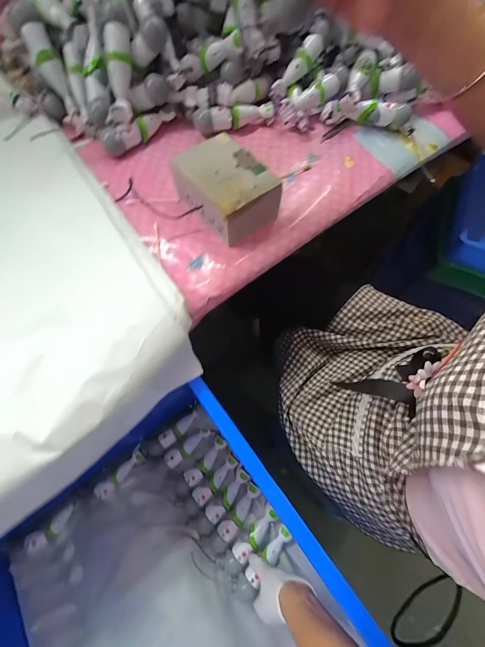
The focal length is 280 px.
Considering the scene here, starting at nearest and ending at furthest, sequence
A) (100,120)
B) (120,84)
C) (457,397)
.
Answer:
(457,397), (120,84), (100,120)

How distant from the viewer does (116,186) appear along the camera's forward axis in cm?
41.3

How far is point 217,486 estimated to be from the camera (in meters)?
0.537

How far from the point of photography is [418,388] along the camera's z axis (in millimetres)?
259

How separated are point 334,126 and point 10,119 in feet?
1.706

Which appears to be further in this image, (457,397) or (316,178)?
(316,178)

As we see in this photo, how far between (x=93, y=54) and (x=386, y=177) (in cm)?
48.1

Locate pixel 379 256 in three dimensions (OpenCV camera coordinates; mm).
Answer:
(508, -250, 1029)

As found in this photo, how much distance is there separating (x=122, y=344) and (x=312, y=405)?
322 mm

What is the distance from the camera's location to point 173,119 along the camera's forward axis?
1.529 ft

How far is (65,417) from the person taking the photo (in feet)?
0.939

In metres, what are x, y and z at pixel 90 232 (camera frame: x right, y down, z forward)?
(-0.199, -0.119, 0.363)

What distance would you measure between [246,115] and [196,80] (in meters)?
0.112

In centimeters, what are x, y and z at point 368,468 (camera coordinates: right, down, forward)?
(16.5, 18.9, 36.1)

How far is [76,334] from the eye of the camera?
316 millimetres

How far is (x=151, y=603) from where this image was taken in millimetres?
464

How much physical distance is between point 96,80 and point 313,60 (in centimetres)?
35.5

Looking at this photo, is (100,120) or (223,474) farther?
(223,474)

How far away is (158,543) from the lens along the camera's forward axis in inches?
20.14

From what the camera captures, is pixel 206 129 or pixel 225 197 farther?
pixel 206 129

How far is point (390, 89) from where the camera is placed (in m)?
0.458

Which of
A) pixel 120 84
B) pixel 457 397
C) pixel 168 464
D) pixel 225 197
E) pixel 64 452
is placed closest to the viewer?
pixel 457 397

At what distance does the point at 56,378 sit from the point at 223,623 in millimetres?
500
